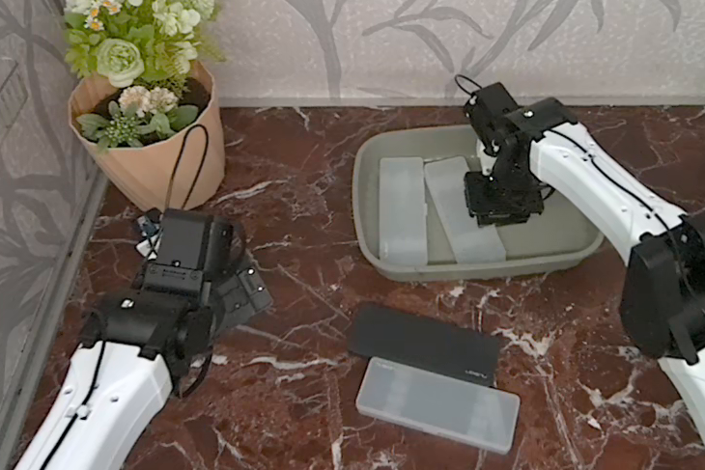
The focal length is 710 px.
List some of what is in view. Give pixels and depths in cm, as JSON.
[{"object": "translucent white pencil case", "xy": [401, 209], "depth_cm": 106.6}]
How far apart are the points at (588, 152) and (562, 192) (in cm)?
5.6
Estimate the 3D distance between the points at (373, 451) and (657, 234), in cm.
44.4
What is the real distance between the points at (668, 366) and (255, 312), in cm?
41.6
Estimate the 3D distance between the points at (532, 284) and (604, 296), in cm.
10.1
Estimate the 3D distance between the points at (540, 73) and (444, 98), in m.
0.175
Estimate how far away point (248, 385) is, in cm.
91.6
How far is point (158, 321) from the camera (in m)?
0.544
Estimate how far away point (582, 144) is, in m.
0.757
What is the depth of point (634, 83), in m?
1.257
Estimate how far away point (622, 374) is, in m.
0.927
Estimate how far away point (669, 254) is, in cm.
63.9
